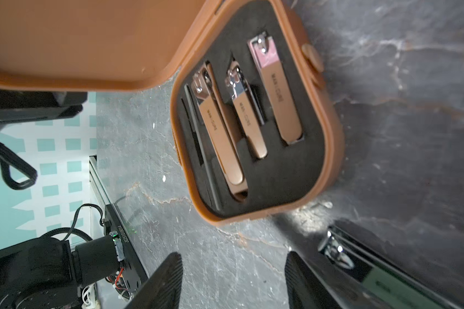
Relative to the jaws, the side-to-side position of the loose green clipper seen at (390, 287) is 6.2 cm to the right.
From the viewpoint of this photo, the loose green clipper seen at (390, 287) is 7.5 cm away.
